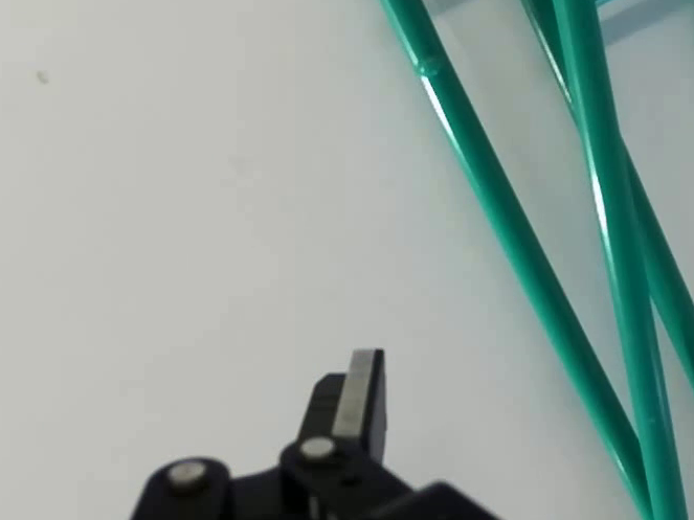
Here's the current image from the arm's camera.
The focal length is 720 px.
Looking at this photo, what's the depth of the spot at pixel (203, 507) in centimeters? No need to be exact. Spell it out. ten centimetres
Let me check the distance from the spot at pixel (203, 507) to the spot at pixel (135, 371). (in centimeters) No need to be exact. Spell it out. twelve centimetres
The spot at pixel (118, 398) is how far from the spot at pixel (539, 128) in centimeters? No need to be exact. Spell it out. fifteen centimetres
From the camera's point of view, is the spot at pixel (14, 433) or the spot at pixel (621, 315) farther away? the spot at pixel (14, 433)
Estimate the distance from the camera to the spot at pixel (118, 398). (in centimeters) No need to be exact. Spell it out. twenty-two centimetres
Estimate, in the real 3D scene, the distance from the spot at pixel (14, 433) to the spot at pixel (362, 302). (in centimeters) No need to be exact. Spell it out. twelve centimetres
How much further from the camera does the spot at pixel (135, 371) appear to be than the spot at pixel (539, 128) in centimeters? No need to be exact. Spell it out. four centimetres
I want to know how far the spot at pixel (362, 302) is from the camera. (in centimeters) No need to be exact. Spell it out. twenty-one centimetres
